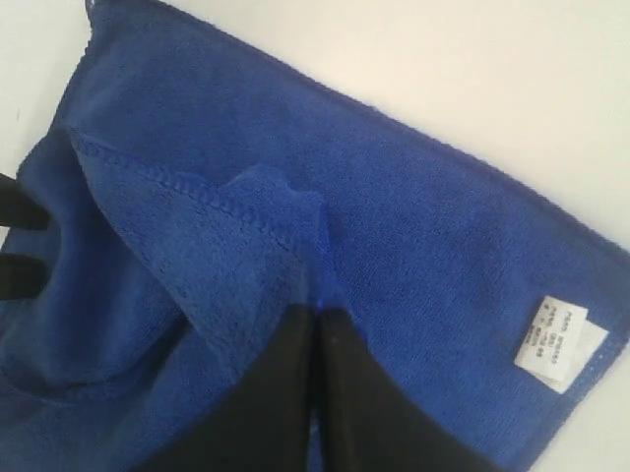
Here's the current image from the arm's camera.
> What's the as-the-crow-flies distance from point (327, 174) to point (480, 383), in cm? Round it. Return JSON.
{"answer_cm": 10}
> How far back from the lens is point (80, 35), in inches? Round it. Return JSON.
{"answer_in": 11}
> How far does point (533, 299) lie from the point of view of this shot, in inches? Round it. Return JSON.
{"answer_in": 6}
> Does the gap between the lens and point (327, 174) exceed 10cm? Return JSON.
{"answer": true}
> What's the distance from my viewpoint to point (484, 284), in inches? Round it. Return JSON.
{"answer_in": 7}
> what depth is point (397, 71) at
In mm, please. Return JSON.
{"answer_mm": 193}
